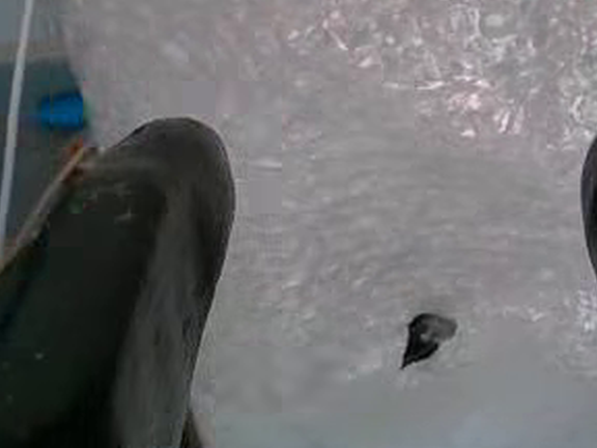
1. depth of the spot at [86, 239]
A: 5.0 cm B: 7.2 cm
B
2. Need the camera-distance difference: the spot at [467, 137] minus the spot at [548, 15].
A: 7.1 cm B: 3.3 cm C: 15.7 cm D: 34.5 cm
B
3. Looking at this photo, what's the depth of the spot at [546, 164]?
A: 24.8 cm B: 49.5 cm
A
4. Please tell me the depth of the spot at [146, 208] as seen from the camera.
A: 11.4 cm B: 7.7 cm
B
5. Distance, the spot at [146, 208] to the spot at [546, 164]?
A: 12.4 cm B: 19.3 cm C: 29.9 cm D: 46.5 cm
B
